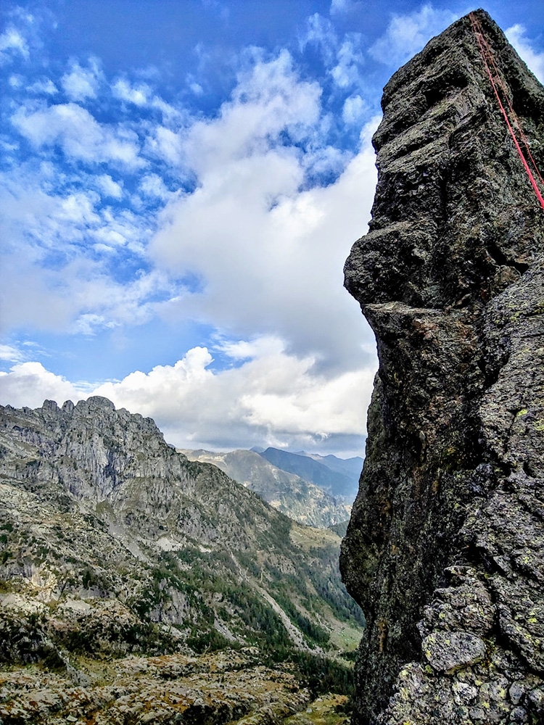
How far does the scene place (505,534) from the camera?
953 cm

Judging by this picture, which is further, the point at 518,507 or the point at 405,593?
the point at 405,593

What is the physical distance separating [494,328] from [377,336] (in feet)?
23.7

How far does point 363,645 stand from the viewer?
19531mm

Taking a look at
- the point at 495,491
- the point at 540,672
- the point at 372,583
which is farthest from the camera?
the point at 372,583

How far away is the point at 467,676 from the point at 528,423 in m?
6.73

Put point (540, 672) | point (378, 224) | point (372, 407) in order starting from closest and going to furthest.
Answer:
point (540, 672) < point (378, 224) < point (372, 407)

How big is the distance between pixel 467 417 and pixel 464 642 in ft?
23.7

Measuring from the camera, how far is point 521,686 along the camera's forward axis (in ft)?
23.7

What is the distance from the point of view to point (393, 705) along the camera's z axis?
7.88m

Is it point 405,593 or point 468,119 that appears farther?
point 468,119

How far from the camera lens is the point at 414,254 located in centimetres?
1973

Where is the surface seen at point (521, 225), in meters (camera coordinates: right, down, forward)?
(10.84, -5.95, 15.95)

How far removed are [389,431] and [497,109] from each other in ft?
66.4

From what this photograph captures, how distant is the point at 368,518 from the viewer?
23828 mm

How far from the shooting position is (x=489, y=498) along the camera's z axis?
1051cm

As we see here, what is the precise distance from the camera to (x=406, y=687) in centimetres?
812

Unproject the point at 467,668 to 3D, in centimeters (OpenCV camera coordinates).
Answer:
(427, 669, 800)

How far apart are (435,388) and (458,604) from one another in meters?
8.71

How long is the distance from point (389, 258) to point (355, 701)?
23.3m

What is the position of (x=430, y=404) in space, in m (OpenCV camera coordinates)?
(6.90, 1.82, 15.97)

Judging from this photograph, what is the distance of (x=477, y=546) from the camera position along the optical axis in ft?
32.1

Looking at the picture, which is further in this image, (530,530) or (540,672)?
(530,530)
